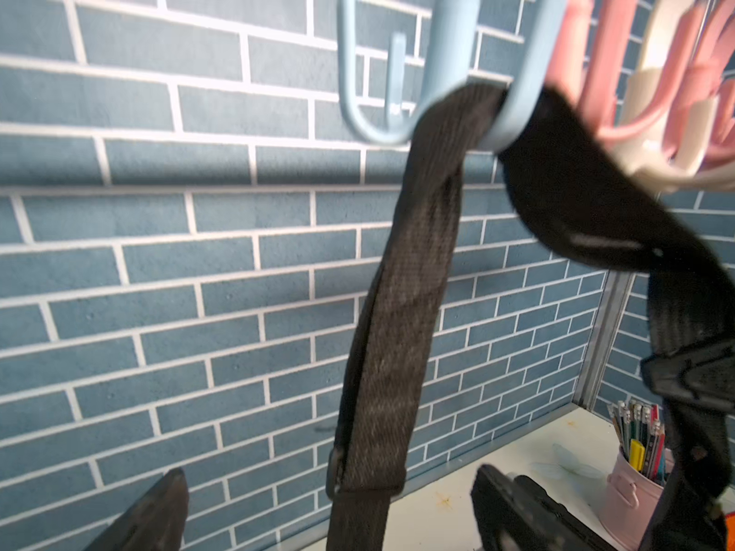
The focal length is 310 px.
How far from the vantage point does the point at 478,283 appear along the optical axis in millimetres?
518

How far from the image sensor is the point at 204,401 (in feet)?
1.06

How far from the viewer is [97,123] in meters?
0.23

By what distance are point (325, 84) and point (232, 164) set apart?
12.0 centimetres

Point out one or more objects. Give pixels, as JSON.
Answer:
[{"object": "light blue hook", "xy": [448, 57]}]

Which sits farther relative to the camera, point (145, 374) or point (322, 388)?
point (322, 388)

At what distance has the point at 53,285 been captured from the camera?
23.2 cm

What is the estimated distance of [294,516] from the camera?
426 millimetres

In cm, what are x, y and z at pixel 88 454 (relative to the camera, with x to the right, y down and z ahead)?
(-28.4, 17.1, 27.2)

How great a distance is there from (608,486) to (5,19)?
805 millimetres

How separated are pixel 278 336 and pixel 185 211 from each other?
16.1cm

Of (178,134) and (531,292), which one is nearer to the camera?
(178,134)

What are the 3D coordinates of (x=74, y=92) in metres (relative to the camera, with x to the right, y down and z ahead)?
(-0.224, -0.131, 0.217)

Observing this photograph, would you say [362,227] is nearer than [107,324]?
No

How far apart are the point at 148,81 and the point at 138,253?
0.13 m

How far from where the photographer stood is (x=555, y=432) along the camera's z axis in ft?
2.23

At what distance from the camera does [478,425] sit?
625mm

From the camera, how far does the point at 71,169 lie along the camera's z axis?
225mm
